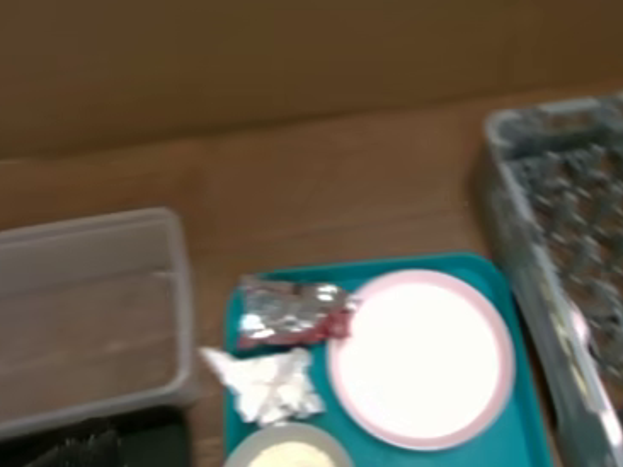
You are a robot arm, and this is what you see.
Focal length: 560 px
Suppose the white plate at (422, 362) gets bumped leftward in the photo. Does that move it toward the centre?
Yes
Which way should a virtual pan shift the view, left or right, so that the white plate at (422, 362) drifts toward the edge?
Left
